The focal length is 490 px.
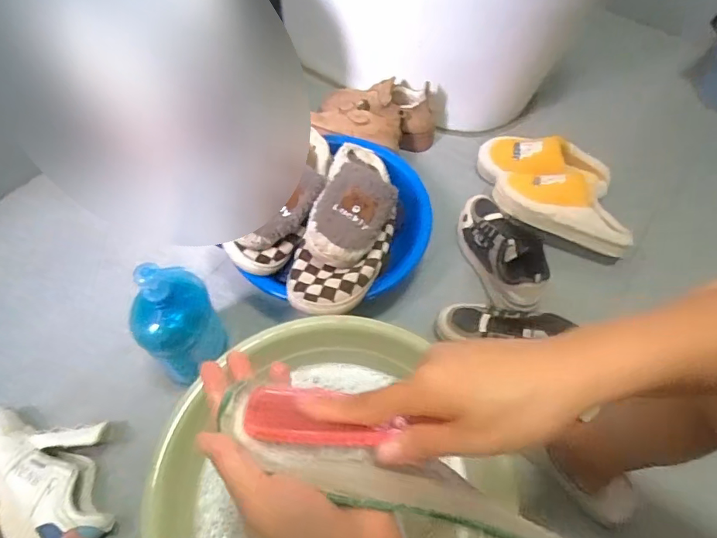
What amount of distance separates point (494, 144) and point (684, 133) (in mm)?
563

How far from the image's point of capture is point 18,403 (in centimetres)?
74.5

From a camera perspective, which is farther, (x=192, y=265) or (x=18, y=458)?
(x=192, y=265)

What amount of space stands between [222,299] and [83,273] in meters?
0.26

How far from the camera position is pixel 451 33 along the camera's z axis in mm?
1043

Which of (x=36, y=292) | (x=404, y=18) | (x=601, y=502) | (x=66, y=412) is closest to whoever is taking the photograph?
(x=601, y=502)

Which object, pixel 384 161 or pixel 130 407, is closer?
pixel 130 407

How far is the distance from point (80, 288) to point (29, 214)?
205mm

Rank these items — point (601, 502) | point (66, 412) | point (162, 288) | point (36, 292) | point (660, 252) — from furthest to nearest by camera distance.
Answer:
point (660, 252), point (36, 292), point (66, 412), point (601, 502), point (162, 288)

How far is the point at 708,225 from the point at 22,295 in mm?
1453

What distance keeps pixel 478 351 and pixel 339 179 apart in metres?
0.49

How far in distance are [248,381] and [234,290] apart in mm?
548

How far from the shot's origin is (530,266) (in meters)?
0.78

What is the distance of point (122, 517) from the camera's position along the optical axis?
0.66 meters

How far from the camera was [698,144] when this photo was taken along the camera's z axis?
46.69 inches

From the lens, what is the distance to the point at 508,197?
0.87m

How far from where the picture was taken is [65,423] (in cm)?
74.0

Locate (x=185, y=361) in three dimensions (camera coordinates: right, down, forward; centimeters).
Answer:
(-23.2, 12.4, 66.3)

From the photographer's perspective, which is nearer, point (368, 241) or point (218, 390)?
point (218, 390)

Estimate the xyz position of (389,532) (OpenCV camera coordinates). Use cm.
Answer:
(1.6, 14.2, 26.3)

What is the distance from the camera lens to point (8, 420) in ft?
2.16

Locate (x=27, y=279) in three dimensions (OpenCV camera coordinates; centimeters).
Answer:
(-55.9, 1.8, 83.6)

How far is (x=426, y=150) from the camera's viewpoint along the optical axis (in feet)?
3.30
